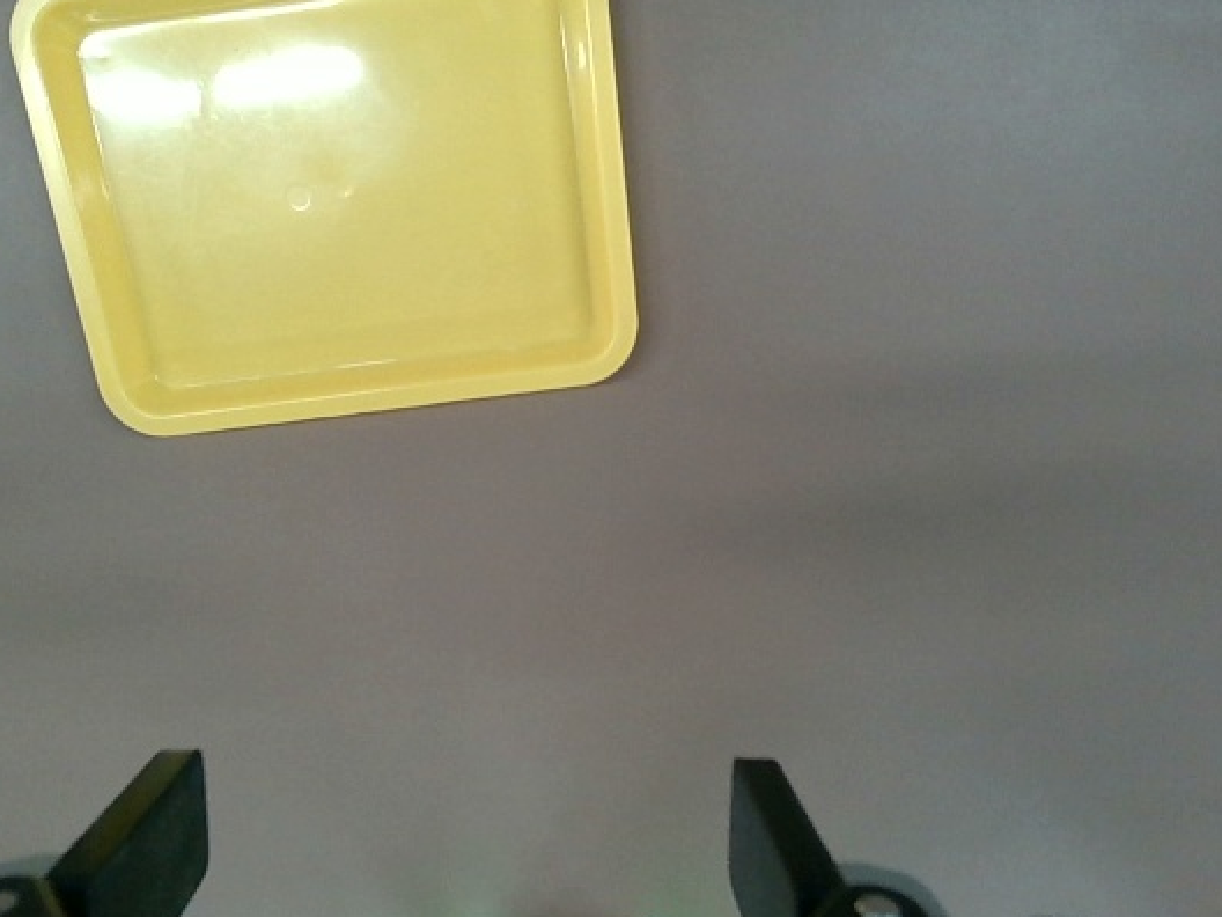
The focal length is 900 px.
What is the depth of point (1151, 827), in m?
0.67
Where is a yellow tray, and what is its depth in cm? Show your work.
Pixel: (352, 401)
Endpoints: (53, 212), (620, 139)
Size in pixels = sqrt((620 - 53)**2 + (212 - 139)**2) = 572 px
Actual size ~ 33.7 cm
Depth = focal length * actual size / size in pixels = 900 * 33.7 / 572 = 53.0 cm
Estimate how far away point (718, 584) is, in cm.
61.7
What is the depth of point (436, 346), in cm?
57.4
